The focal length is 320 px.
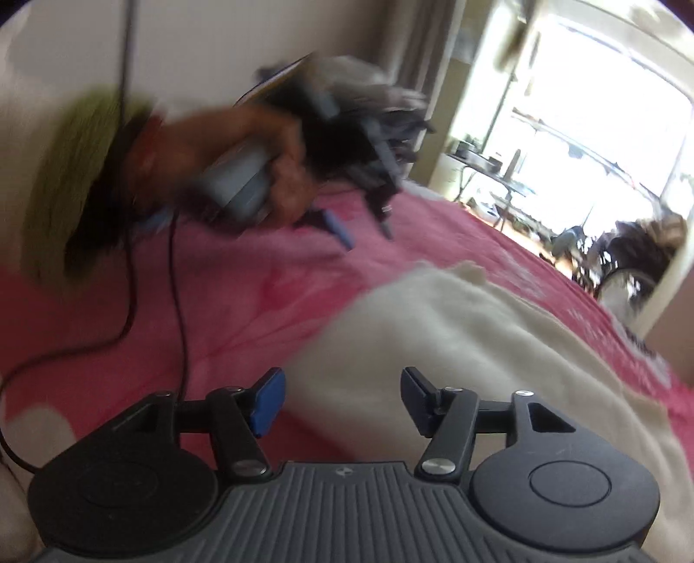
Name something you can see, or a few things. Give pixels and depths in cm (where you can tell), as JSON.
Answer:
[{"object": "pink blanket", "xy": [243, 295], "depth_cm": 24.2}, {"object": "cream-white fleece garment", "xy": [477, 338]}, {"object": "black cable", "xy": [129, 277]}]

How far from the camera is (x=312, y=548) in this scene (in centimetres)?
3.8

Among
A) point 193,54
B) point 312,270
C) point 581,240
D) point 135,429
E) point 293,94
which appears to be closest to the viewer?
point 135,429

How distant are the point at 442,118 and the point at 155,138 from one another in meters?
1.889

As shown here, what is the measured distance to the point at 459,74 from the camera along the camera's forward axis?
1.463 meters

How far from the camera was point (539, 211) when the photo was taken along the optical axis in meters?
2.623

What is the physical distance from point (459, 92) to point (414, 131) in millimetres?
1447

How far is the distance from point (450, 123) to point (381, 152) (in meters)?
1.767

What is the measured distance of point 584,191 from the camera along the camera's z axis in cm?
227.5

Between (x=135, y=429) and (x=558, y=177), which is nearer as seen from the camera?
(x=135, y=429)

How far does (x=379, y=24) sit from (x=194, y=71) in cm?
101.1

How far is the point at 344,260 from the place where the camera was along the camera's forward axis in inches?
12.82

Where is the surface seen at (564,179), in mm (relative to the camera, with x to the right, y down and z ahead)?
(2072, -1110, 2369)

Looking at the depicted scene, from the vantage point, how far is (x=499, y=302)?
0.311 metres

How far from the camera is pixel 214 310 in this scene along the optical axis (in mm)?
221

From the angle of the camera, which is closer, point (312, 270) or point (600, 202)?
point (312, 270)

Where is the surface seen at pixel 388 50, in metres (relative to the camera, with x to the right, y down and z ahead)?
(0.208, -1.161, 1.182)

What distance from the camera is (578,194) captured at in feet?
7.612
